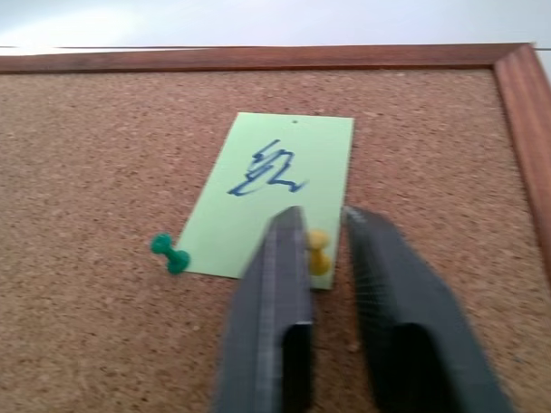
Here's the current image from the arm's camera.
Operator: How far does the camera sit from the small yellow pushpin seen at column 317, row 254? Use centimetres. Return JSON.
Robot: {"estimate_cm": 10.3}
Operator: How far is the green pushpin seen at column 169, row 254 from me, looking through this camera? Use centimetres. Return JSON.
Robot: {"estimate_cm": 10.7}
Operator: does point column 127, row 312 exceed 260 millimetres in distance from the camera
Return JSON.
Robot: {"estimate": false}
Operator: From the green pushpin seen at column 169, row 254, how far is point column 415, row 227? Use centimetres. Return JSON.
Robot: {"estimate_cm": 7.6}
